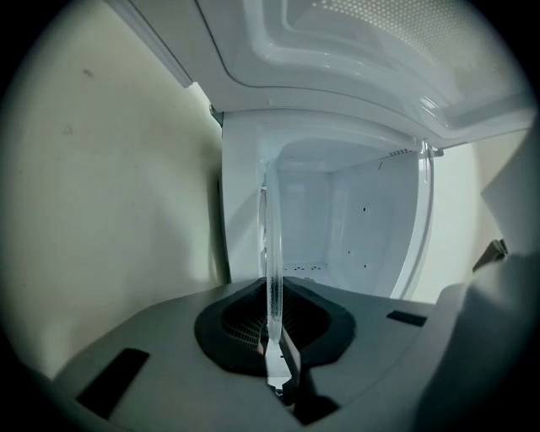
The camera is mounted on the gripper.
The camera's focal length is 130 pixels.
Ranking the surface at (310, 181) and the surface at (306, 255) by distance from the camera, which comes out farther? the surface at (306, 255)
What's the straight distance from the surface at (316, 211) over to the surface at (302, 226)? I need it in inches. about 2.1 inches
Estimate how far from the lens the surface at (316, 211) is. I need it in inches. about 12.1 inches
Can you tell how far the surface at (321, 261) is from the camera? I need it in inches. about 13.2 inches
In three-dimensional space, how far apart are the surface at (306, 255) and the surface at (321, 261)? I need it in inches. about 1.8 inches
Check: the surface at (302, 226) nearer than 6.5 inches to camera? no
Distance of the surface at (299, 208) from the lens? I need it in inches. about 12.1 inches
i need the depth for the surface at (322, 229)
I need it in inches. about 12.4 inches
